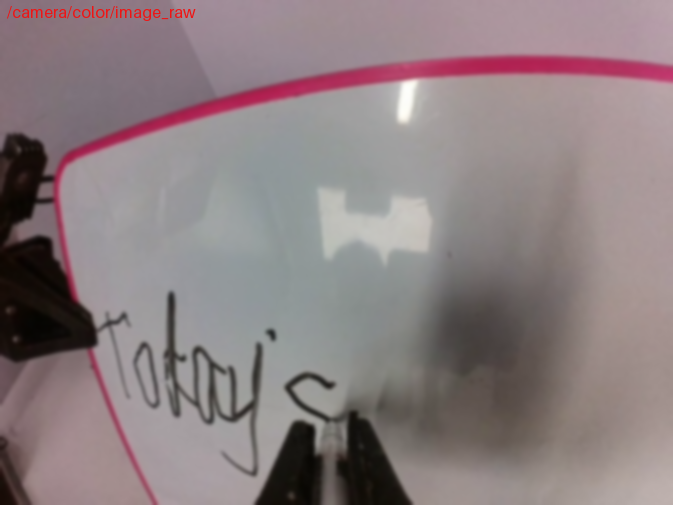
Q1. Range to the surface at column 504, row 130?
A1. 0.092 m.

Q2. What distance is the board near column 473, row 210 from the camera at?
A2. 0.101 m.

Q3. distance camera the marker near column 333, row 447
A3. 0.077 m.

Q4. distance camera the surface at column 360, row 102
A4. 0.104 m.

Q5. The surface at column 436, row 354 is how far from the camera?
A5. 0.114 m.

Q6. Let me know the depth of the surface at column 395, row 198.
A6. 0.108 m.

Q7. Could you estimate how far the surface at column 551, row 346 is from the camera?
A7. 0.100 m.

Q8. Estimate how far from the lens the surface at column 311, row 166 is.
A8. 0.114 m.

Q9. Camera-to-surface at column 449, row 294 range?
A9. 0.108 m.

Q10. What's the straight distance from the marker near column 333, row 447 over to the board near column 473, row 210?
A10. 0.075 m.

